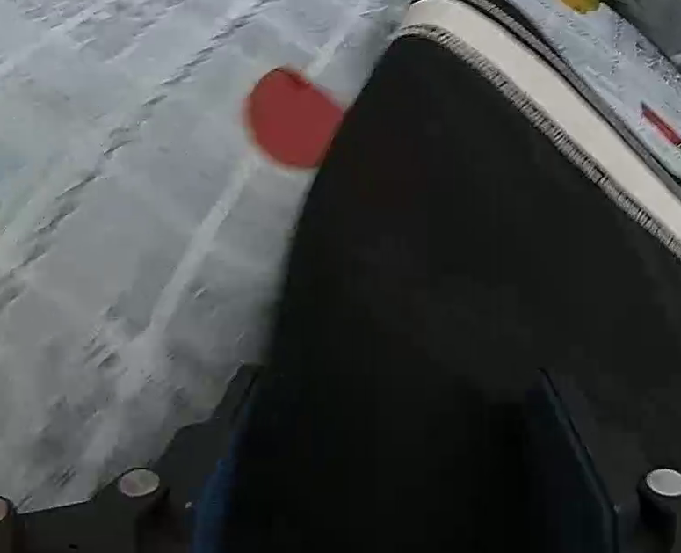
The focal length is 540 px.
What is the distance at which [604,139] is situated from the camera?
211mm

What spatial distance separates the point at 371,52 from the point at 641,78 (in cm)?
33.1

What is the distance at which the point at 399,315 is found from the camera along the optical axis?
0.13 metres

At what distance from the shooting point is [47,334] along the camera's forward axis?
0.323 feet

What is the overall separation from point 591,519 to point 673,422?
9.3 cm

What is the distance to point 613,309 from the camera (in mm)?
160

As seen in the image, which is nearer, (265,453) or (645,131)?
(265,453)

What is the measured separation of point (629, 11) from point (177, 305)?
0.50 meters

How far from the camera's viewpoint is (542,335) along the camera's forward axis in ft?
0.47

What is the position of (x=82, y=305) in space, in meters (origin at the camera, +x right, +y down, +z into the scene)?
(-0.055, 0.007, 0.105)

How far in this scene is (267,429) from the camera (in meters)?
0.11

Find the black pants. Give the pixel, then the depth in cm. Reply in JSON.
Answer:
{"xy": [502, 245], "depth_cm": 15.6}

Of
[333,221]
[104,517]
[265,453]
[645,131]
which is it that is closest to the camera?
[104,517]

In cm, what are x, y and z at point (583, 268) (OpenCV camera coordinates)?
(7.8, -0.2, 16.4)

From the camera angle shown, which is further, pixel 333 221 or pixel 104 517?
pixel 333 221

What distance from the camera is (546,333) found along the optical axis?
0.14 metres

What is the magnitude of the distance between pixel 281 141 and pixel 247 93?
0.02 meters

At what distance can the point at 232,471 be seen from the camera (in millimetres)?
90
